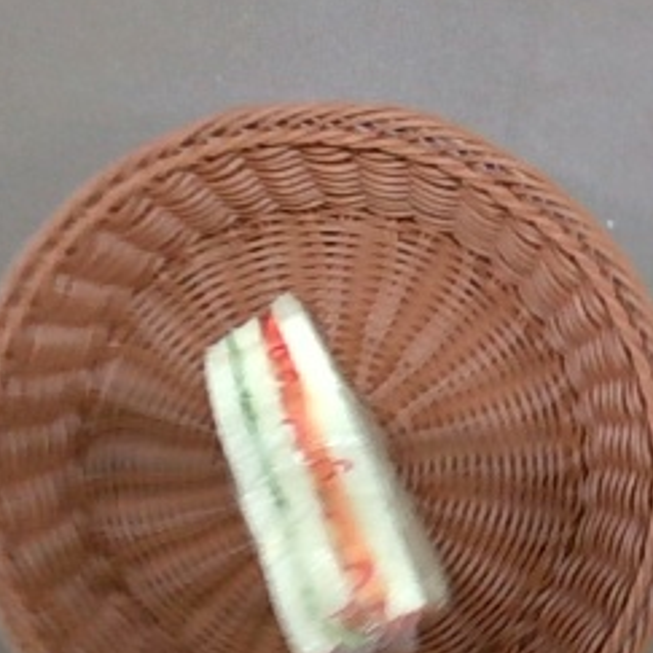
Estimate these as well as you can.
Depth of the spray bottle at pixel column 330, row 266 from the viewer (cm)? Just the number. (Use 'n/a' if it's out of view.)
n/a
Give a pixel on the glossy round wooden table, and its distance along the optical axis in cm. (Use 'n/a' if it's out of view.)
n/a
